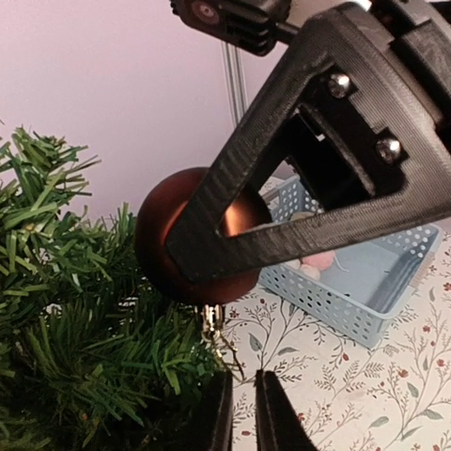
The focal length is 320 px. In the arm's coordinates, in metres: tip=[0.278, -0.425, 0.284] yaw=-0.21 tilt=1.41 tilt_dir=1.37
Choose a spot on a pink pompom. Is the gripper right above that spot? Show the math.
Pink pompom: pixel (322, 262)
Spot straight below the gripper: below the image
Error right in the image: about 0.100 m
Error up in the image: about 0.312 m
Image right, in the arm's axes = (cos(yaw), sin(yaw)) = (cos(-0.21), sin(-0.21)) = (0.978, -0.208)
Image up, in the arm's axes = (-sin(yaw), cos(yaw)) = (0.208, 0.978)
Move = error right * image right + error up * image up = 0.100 * (0.978, -0.208) + 0.312 * (0.208, 0.978) = (0.163, 0.284) m
Target = tip + move = (0.278, -0.425) + (0.163, 0.284) = (0.441, -0.141) m
Distance to move = sqrt(0.163^2 + 0.284^2) = 0.327 m
Lined up (within 0.02 m)? 0.327 >= 0.02, so no
